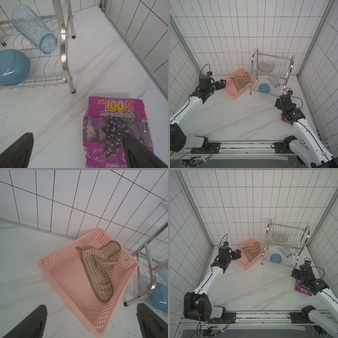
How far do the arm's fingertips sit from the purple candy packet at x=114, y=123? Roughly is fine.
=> 14cm
